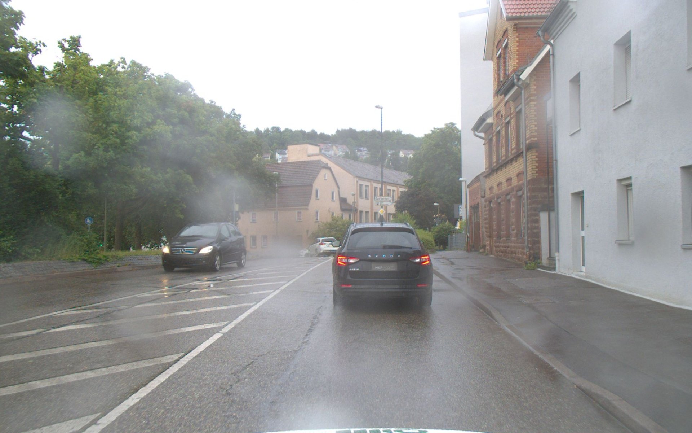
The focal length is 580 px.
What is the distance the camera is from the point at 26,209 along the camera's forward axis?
15910mm

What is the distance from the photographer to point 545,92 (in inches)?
736

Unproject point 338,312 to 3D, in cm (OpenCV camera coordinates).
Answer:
(-22, 158, 974)

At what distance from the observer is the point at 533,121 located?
18.8m

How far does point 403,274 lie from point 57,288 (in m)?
8.43

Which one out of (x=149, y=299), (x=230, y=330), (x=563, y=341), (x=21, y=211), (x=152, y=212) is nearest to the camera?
(x=563, y=341)

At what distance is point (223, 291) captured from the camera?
12702mm

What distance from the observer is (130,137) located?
61.0 feet

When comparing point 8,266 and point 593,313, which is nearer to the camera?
point 593,313

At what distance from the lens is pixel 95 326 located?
8409 millimetres

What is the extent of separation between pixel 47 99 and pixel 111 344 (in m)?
13.9

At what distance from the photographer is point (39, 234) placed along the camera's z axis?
16714 millimetres

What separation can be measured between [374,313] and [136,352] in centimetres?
400

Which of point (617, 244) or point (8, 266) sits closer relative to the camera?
point (617, 244)

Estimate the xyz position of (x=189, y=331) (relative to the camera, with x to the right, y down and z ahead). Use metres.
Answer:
(-2.22, 1.55, 7.99)

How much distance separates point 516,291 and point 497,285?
1227 millimetres

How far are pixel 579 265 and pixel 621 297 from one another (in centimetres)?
400

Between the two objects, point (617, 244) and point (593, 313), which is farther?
point (617, 244)

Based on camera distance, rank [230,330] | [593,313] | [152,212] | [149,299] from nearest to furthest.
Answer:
[230,330] < [593,313] < [149,299] < [152,212]

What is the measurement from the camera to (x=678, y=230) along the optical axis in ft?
30.4

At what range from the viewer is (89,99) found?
1997cm

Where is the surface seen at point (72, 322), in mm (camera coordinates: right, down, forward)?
(-4175, 1562, 8711)

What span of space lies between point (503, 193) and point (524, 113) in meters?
4.89
